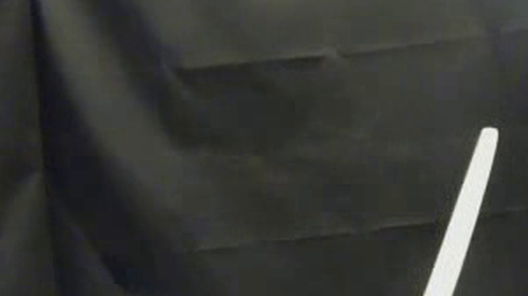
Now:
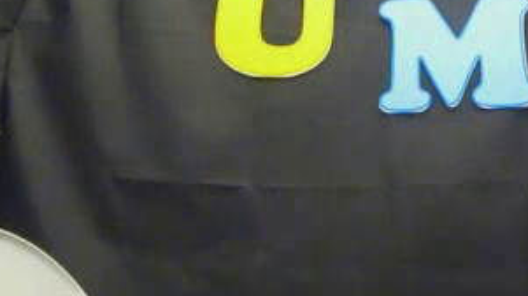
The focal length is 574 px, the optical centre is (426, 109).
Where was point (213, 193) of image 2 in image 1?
[297, 68]
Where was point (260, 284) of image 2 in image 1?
[365, 161]
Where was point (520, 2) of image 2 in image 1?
out of view
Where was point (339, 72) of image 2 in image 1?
out of view
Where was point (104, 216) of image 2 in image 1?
[174, 113]
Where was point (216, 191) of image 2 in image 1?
[301, 65]
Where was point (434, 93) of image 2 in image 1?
out of view
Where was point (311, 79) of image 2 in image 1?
out of view
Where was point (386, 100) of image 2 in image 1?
out of view
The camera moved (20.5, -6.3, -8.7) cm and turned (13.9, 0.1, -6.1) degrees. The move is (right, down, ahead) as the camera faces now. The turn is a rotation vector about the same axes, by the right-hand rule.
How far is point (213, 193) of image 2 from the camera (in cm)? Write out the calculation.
Match in image 1: (297, 68)
Lens distortion: too large to triangulate
Estimated depth ≈ 116.4 cm
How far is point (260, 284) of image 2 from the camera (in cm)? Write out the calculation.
Match in image 1: (365, 161)
Lens distortion: too large to triangulate
Estimated depth ≈ 112.4 cm
